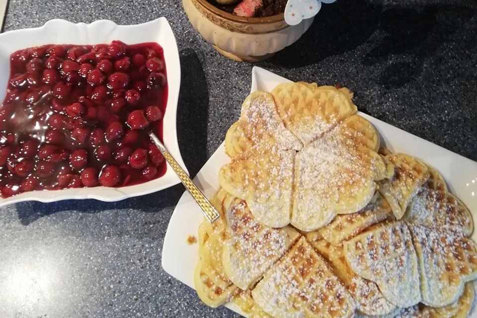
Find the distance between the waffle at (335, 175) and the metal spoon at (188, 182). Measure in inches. 5.5 in.
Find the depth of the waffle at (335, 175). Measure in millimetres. 574 mm.
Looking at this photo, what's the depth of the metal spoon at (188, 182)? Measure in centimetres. 58.9 cm.
